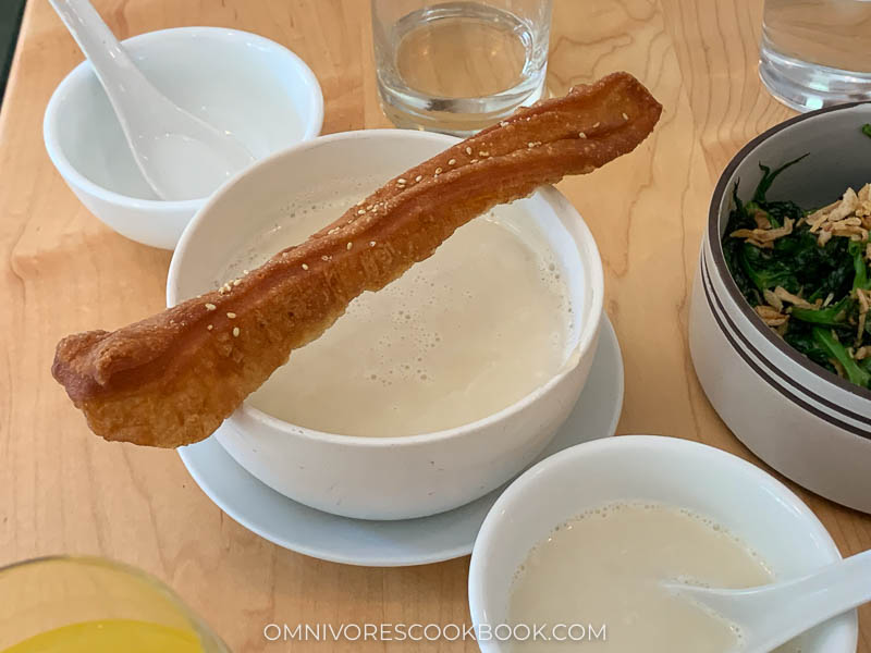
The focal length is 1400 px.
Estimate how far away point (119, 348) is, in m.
0.446
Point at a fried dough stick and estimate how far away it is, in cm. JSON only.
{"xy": [334, 269], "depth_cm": 48.4}
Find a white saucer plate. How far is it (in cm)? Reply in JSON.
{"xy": [401, 532], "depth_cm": 49.0}
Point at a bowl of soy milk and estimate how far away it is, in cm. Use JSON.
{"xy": [408, 339], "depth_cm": 53.0}
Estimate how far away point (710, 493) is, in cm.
47.1
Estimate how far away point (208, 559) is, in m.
0.506
